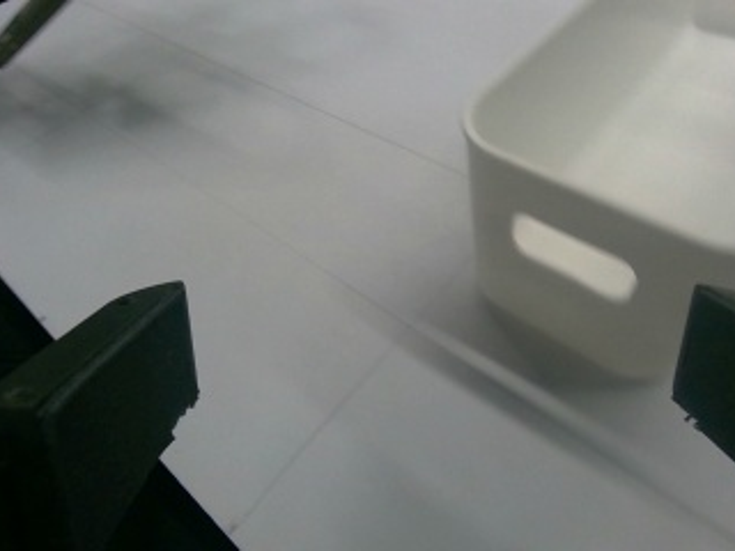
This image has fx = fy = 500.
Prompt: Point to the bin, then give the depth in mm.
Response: 683,173, 252 mm

